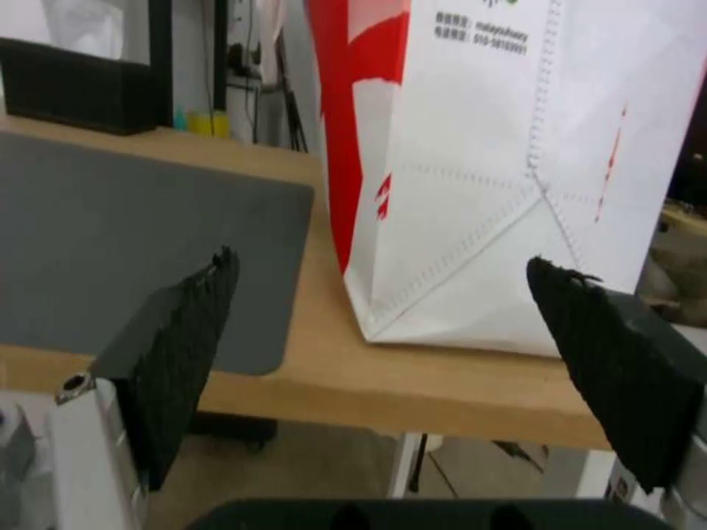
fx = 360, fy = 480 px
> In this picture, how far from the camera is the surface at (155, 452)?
approximately 8.0 cm
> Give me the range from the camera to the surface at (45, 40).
approximately 73.8 cm
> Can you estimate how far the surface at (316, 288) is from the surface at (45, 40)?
approximately 82.4 cm
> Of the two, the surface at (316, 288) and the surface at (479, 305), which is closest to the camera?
the surface at (479, 305)
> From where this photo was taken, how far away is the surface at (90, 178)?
approximately 42.6 cm
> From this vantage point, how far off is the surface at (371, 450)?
approximately 125.6 cm
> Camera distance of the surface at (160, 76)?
approximately 87.9 cm
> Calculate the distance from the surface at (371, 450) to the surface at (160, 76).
approximately 106.3 cm
